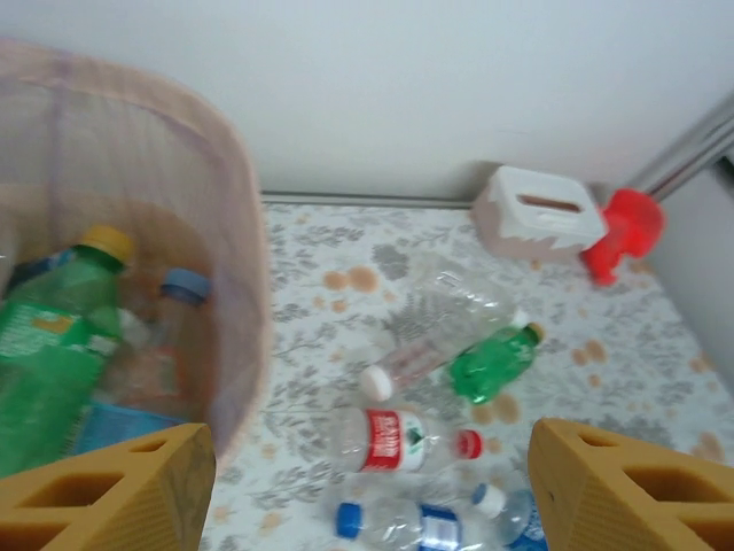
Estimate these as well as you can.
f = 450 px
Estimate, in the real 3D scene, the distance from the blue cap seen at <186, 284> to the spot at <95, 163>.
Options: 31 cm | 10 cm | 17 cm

10 cm

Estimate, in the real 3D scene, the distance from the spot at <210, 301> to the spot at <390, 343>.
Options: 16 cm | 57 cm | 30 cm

30 cm

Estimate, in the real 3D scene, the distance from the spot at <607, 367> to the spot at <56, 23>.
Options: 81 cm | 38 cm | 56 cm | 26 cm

81 cm

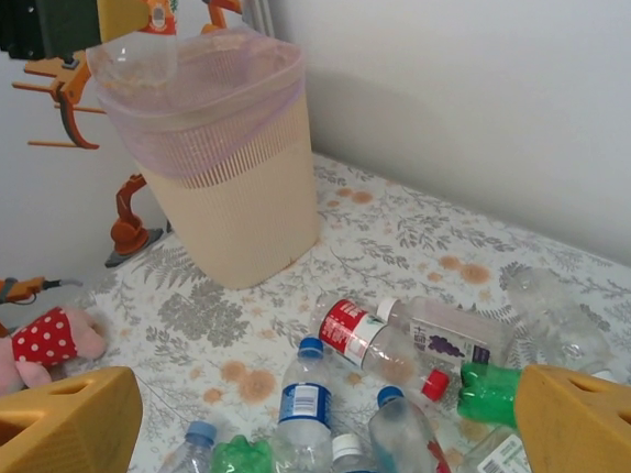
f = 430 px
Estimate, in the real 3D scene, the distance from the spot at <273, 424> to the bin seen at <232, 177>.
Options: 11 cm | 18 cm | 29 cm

29 cm

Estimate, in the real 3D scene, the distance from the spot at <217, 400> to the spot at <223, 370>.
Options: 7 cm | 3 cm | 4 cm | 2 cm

4 cm

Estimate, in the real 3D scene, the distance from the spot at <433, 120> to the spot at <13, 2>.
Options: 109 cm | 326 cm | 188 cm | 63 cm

63 cm

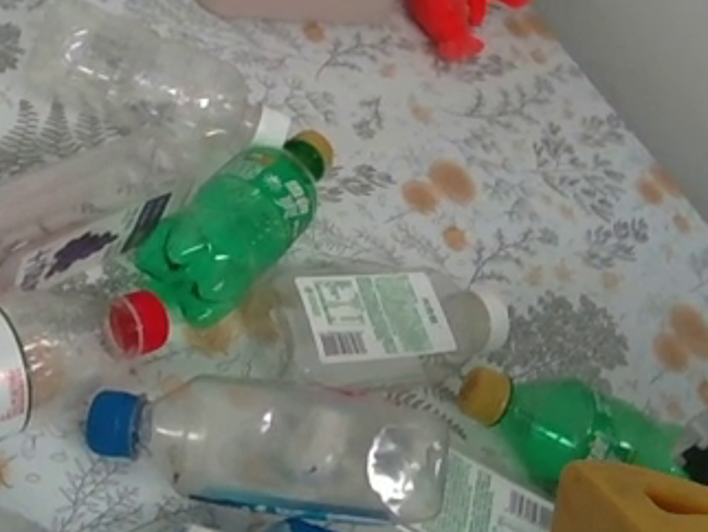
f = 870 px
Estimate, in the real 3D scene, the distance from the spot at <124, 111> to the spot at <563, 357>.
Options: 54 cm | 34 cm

34 cm

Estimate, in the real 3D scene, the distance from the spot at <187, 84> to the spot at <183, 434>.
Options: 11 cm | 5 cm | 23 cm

23 cm

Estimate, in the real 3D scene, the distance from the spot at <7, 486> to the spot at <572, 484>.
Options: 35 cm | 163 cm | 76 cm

35 cm

